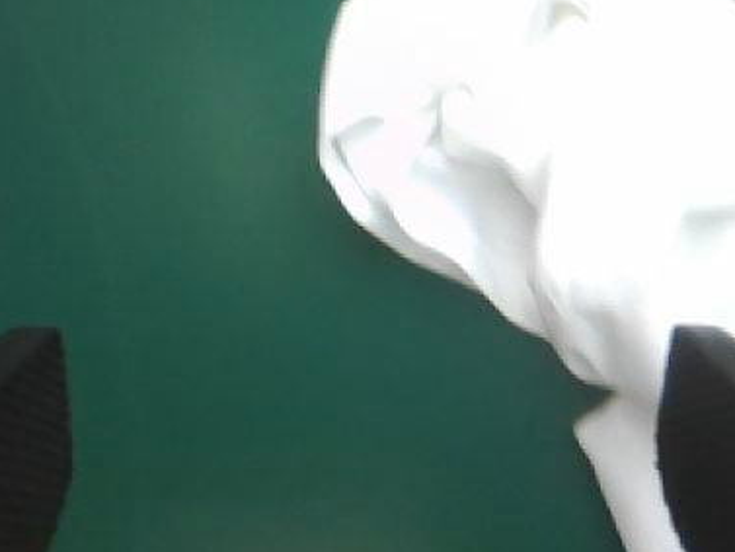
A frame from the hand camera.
The T-shirt seen at (601,110) sideways from the fingers: how far (m)? Tell me briefly. Answer: 0.092 m to the right or so.
How far must you still advance to be level with the T-shirt seen at (601,110) (m)? Tell me briefly. Answer: 0.245 m along the approach axis.
